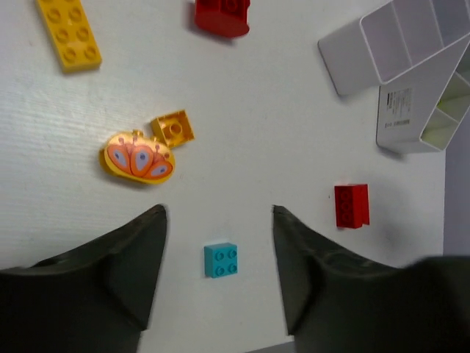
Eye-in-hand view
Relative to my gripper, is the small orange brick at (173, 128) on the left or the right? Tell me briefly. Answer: The small orange brick at (173, 128)? left.
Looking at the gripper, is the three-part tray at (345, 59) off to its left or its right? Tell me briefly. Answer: Easy: right.
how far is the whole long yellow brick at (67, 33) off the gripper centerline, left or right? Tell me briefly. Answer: 0.127 meters to the left, more or less.
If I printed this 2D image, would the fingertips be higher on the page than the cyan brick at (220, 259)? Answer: Yes.
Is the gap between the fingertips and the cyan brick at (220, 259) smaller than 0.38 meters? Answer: yes
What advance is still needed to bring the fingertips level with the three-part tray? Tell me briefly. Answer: 0.310 meters along the approach axis.
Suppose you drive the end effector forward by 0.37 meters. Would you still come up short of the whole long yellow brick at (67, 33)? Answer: no
